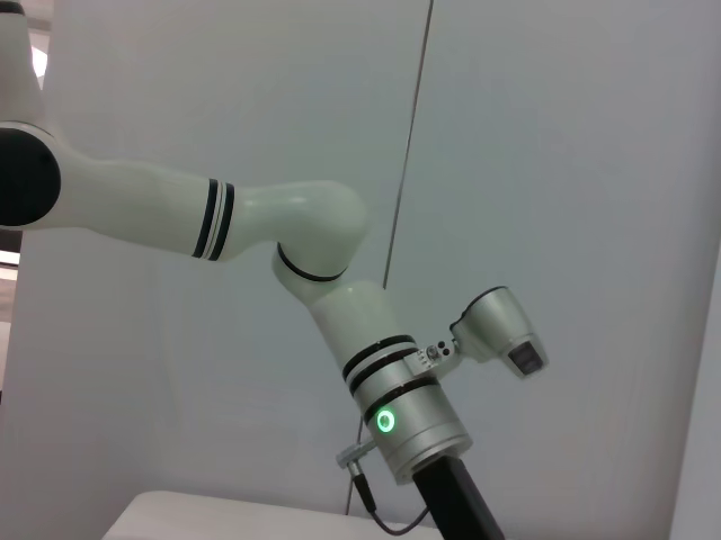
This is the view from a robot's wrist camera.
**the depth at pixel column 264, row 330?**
about 712 mm

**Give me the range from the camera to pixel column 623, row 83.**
about 741 mm

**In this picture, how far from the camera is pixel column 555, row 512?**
about 769 mm

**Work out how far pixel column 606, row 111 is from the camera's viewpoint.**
about 741 mm

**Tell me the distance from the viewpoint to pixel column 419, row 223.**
about 723 mm

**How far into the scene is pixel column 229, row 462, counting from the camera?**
about 719 mm

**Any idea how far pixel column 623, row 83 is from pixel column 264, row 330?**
about 466 mm

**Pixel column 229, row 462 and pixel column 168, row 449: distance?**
about 64 mm

